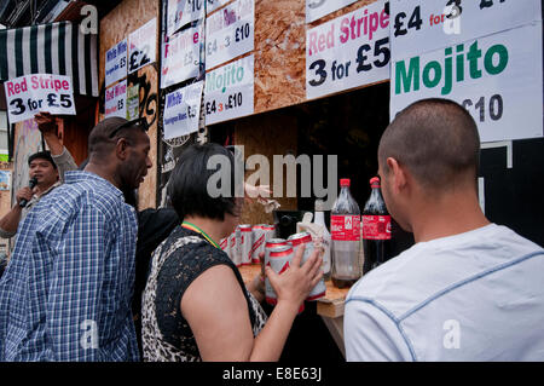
The span of the plastic cola bottle at (346, 238) from edge to edge is 0.1 m.
To fit around the dark cola bottle at (375, 229), the fingers should spread 0.1 m.
The camera is separated from the dark cola bottle at (375, 229) by 1.4 m.
The camera is separated from the silver beer can at (307, 253) by 1.2 m.
